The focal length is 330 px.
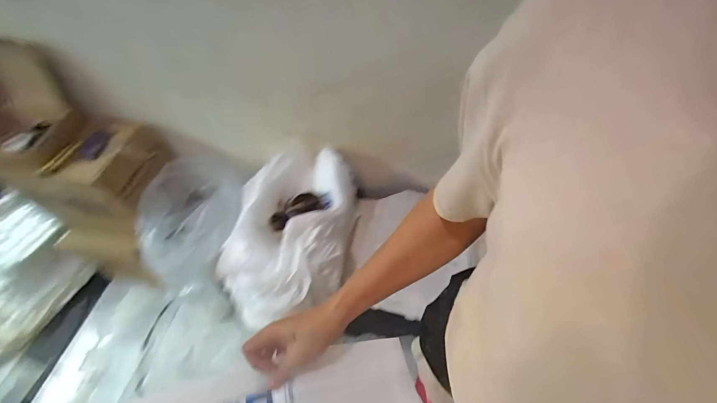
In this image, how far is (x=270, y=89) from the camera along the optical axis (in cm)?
102.9

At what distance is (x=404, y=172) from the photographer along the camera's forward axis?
3.503 feet

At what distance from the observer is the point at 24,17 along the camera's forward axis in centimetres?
93.1

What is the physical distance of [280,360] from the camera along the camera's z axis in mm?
443

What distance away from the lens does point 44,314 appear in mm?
1403

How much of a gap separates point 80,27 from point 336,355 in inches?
48.58

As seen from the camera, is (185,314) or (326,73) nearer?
(326,73)

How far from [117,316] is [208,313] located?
1.327ft

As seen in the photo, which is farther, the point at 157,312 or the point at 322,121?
the point at 157,312

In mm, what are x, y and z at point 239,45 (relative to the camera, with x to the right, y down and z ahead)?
(-462, -603, 1282)

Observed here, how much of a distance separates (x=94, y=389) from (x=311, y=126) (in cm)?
132.4

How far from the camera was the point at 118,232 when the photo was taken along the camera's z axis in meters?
1.281

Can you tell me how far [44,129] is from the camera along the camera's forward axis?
110.6cm

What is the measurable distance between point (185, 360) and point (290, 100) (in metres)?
1.015

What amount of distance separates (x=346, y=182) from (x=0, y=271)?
1425 millimetres

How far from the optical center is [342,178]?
1.099 meters

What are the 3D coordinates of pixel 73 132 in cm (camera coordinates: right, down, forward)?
(-98.2, -23.7, 114.3)

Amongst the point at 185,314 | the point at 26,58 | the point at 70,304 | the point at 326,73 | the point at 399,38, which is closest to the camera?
the point at 399,38

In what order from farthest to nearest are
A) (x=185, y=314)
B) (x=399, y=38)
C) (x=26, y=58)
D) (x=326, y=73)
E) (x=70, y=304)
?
(x=70, y=304)
(x=185, y=314)
(x=26, y=58)
(x=326, y=73)
(x=399, y=38)

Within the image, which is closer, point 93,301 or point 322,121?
point 322,121

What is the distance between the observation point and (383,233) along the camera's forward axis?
46.19 inches

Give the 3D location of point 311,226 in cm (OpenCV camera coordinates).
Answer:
(-12.9, 6.8, 90.9)

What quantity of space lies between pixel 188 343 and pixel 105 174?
2.204 ft
